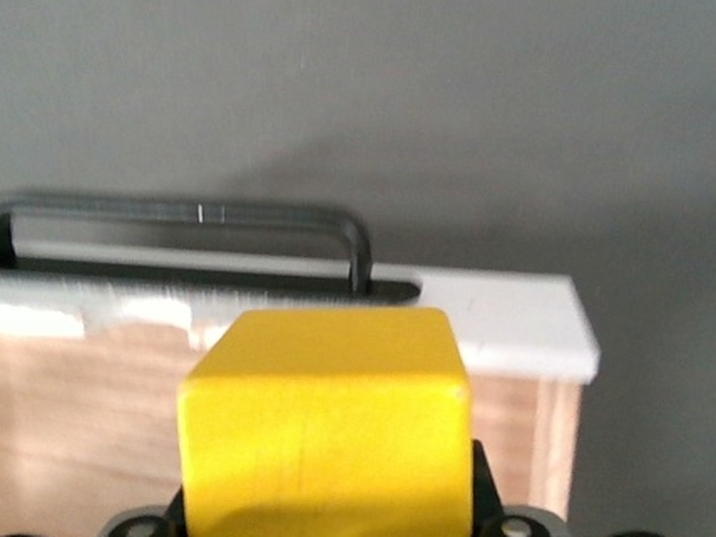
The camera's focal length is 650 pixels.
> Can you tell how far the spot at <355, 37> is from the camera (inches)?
I'd estimate 14.1 inches.
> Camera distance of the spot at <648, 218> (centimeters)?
That's 36.5 centimeters.
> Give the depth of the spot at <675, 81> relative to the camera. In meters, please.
Roughly 0.338 meters from the viewpoint.
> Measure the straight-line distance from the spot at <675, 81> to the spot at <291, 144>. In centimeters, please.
21.6 centimeters or so.
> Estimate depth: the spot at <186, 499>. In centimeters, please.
Depth: 11.6 centimeters.
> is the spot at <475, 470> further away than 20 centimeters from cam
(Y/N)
N
